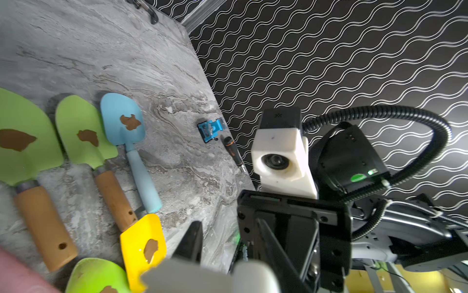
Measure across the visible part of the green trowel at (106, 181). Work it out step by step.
Physical size ~ 18.7 cm
Endpoints: (66, 97), (128, 227)
Size in pixels = sqrt((128 - 66)**2 + (227 - 97)**2) = 144 px
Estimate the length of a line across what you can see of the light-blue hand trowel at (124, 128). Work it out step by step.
Physical size ~ 17.0 cm
Endpoints: (117, 93), (139, 195)
Size in pixels = sqrt((139 - 117)**2 + (195 - 93)**2) = 104 px
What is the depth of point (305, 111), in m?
0.62
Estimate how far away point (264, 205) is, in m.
0.15
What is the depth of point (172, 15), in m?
0.62
